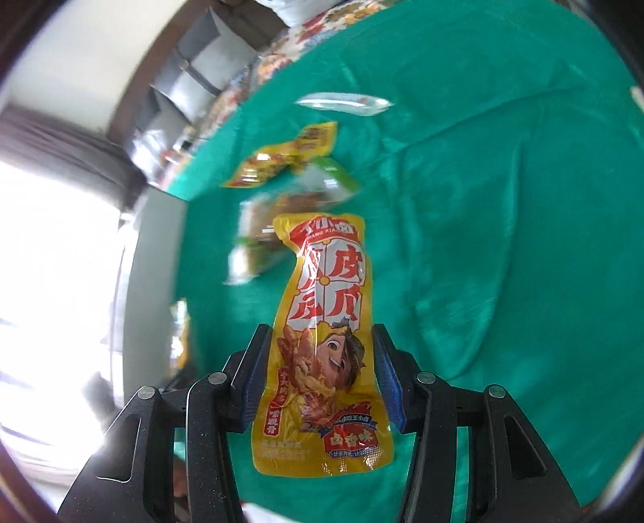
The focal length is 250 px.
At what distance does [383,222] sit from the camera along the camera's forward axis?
17.7 centimetres

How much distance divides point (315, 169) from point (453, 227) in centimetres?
13.9

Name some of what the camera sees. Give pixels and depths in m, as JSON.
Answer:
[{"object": "yellow chicken-feet packet", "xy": [322, 342], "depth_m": 0.102}]

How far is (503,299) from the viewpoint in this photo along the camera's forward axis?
4.46 inches

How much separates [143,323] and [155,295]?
5.7 cm

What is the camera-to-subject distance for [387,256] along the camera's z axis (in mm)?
169

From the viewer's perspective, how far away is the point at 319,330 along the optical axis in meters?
0.105

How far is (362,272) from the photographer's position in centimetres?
11.4

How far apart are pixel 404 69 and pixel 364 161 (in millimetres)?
139

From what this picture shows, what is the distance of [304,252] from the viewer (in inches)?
4.85

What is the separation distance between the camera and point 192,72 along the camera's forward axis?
32.73 inches

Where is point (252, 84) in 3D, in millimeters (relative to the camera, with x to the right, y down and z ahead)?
(-240, -661, 702)

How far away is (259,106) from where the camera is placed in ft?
1.295

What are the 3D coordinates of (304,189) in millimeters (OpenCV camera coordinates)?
(-13, -72, 225)

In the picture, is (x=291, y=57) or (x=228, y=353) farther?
(x=291, y=57)

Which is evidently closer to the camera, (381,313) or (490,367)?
(490,367)

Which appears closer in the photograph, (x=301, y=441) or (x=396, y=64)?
(x=301, y=441)

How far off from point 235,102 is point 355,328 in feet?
3.152
